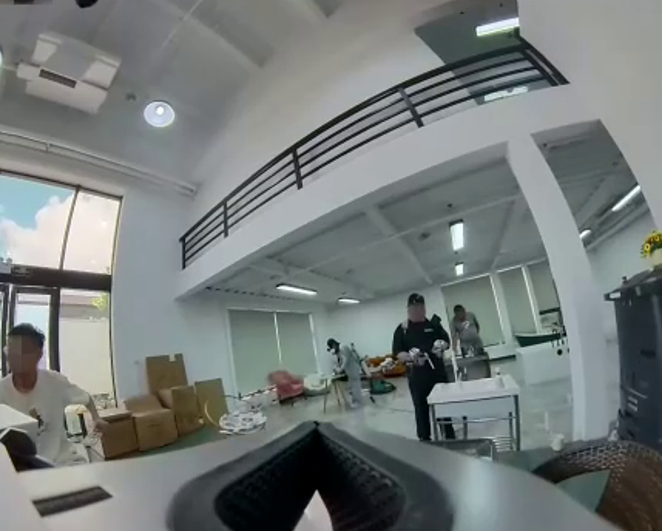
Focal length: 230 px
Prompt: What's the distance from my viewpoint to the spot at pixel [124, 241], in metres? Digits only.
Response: 3.260

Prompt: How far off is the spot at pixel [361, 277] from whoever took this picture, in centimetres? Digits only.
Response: 512.4

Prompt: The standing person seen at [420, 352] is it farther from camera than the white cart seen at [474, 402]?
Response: yep

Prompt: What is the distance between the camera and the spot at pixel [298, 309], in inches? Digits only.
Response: 255.5

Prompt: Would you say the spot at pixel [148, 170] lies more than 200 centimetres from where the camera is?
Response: yep

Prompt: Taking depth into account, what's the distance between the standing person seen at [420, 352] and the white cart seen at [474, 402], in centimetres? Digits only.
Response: 70.4

